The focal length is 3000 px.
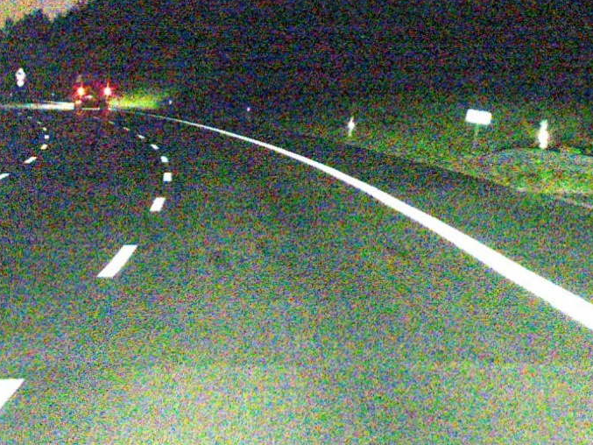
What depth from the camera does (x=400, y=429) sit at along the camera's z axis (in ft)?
47.8

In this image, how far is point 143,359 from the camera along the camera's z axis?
1895 centimetres

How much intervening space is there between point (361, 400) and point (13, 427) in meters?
2.17

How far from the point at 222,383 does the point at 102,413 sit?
2.07m

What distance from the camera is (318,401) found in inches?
636

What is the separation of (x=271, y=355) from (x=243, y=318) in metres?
3.68

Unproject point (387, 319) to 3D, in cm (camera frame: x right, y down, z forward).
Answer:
(68, 72, 2235)

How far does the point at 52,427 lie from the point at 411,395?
239 cm

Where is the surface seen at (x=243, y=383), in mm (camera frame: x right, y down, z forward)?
(-308, 921, 17362)

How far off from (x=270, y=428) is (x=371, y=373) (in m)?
3.10

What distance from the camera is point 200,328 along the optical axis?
2164 cm

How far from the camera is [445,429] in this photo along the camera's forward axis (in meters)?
14.7

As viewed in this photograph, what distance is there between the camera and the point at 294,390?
55.0 feet

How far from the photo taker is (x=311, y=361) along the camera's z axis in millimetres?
18695

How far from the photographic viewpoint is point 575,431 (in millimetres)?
14395

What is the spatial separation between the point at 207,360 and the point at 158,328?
284 cm

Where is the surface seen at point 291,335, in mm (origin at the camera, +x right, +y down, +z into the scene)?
(-39, 770, 20765)

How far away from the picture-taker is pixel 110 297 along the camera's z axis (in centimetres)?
2516
